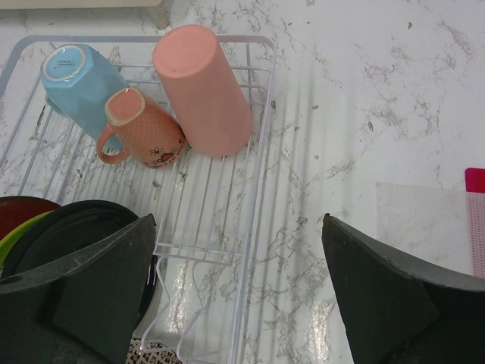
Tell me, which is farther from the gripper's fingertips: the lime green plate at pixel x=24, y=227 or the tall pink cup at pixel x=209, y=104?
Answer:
The lime green plate.
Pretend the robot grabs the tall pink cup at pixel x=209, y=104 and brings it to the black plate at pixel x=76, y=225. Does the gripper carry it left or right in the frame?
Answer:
Left.
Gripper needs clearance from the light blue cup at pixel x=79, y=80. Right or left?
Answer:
Right.
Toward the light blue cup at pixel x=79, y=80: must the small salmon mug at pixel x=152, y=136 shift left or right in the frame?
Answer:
Left.
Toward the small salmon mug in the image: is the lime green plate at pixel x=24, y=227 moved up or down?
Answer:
Up.
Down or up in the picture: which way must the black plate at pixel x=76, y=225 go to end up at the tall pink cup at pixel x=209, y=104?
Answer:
Up.
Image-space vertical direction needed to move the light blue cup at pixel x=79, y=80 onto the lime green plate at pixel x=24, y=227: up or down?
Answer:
Down.
